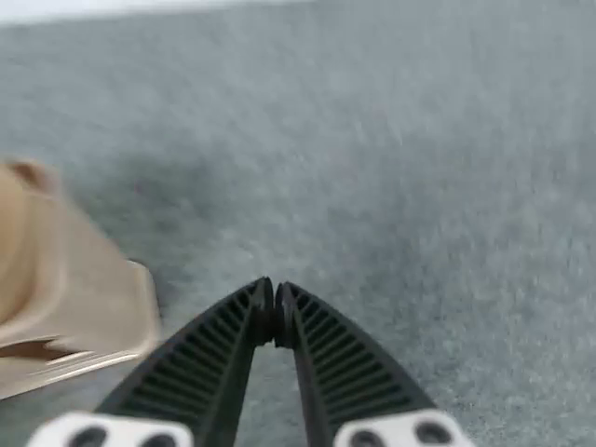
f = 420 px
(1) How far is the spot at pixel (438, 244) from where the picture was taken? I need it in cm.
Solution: 32.2
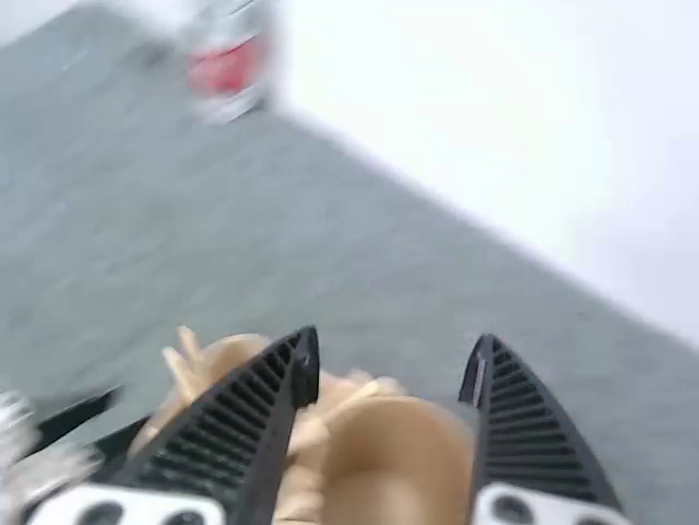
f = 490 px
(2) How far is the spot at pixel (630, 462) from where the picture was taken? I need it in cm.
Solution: 39.1
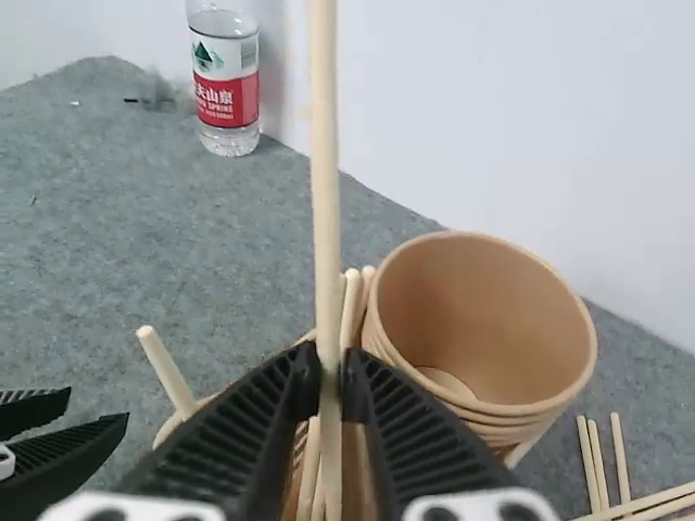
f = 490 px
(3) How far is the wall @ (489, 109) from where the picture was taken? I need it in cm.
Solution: 42.9
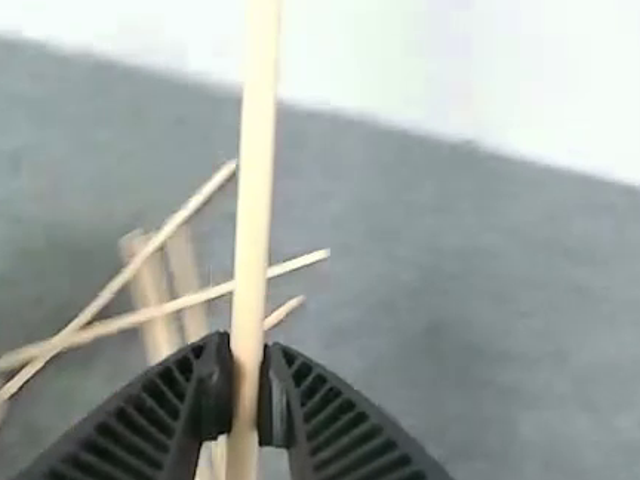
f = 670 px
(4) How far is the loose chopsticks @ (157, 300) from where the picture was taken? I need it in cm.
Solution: 37.1
